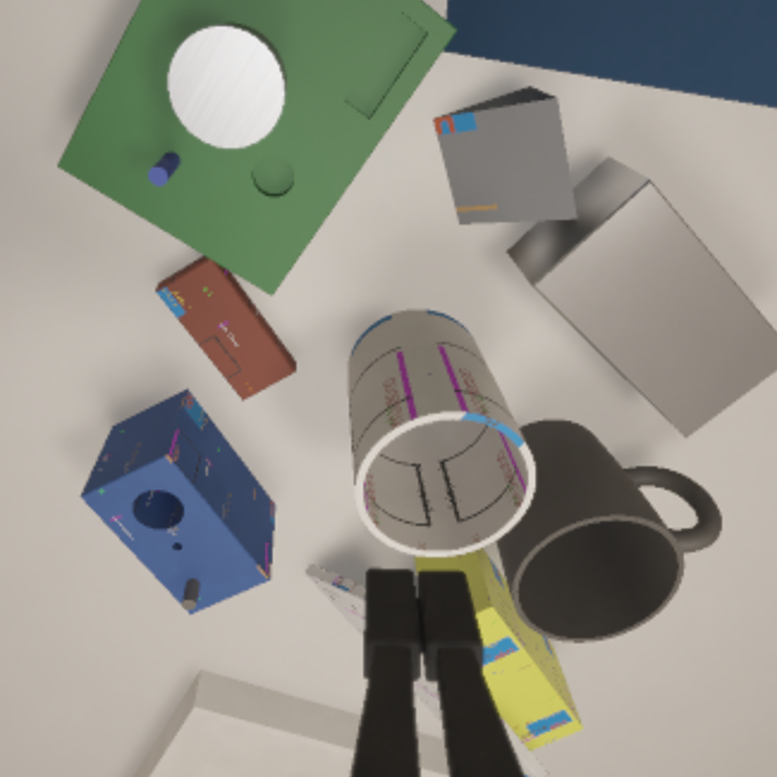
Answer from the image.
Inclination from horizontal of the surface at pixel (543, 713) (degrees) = 0°
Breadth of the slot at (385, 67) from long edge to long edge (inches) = 0.4 in
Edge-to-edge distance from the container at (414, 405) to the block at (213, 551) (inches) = 2.5 in
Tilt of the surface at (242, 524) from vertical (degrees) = 1°
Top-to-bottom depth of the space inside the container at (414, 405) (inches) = 3.2 in
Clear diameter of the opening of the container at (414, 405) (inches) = 2.3 in
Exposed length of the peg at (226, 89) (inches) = 1.0 in
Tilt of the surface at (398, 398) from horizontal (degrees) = 90°
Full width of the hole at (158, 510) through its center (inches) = 0.8 in
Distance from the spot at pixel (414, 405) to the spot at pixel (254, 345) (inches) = 3.5 in
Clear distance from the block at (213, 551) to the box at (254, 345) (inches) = 0.8 in
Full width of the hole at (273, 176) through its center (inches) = 0.6 in
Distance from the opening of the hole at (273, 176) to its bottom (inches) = 0.2 in
